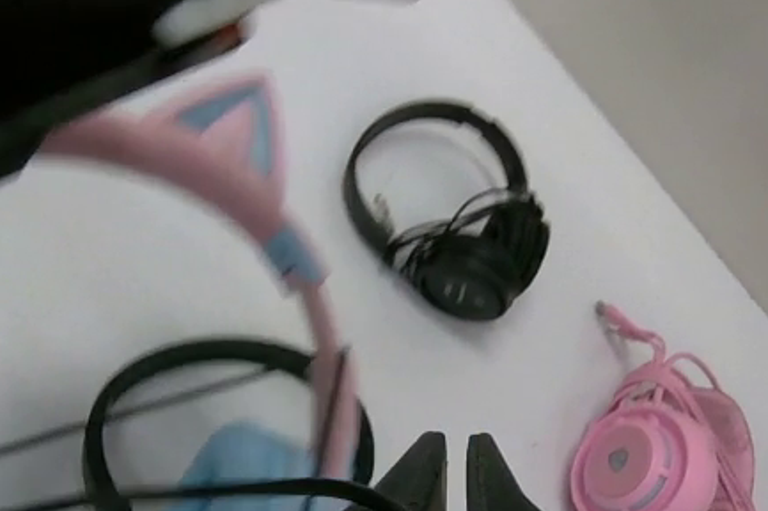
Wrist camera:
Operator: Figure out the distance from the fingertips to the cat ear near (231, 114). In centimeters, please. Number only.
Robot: 17
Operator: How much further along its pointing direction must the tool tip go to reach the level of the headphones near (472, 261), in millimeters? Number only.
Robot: 272
